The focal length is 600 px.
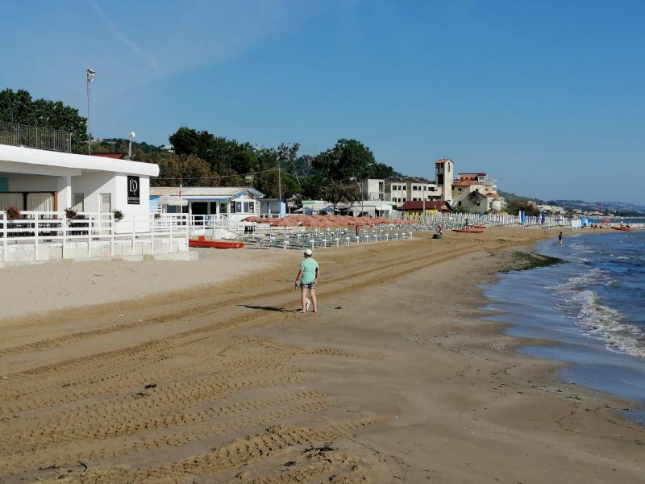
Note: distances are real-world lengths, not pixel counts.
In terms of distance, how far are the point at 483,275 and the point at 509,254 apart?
1524 cm

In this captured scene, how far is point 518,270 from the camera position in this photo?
30094mm

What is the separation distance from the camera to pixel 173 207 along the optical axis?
51.9 meters

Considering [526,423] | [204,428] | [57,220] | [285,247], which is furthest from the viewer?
[285,247]

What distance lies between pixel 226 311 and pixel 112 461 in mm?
8400

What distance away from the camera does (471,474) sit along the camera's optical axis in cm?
523

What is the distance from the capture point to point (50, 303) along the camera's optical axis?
42.8 ft

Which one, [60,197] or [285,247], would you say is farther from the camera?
[285,247]

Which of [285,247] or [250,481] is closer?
[250,481]

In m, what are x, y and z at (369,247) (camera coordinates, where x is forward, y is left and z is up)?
(35.72, -2.80, -0.31)

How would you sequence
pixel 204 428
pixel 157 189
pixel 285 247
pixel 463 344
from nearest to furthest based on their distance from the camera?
1. pixel 204 428
2. pixel 463 344
3. pixel 285 247
4. pixel 157 189

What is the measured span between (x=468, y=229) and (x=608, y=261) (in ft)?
99.8

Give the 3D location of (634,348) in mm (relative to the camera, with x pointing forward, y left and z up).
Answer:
(12133, -6310, -2158)

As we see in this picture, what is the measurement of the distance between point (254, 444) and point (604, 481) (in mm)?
3158

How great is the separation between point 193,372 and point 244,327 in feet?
11.7

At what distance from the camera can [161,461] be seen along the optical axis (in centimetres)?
511

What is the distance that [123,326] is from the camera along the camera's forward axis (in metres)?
11.5

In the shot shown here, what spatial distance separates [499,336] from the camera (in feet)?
42.1

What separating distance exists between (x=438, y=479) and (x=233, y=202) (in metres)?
48.0

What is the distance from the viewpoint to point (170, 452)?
5.32 meters

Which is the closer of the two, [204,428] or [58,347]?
[204,428]

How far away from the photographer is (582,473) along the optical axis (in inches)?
217

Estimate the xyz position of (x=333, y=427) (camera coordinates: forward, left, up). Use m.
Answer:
(6.16, -0.11, -1.90)
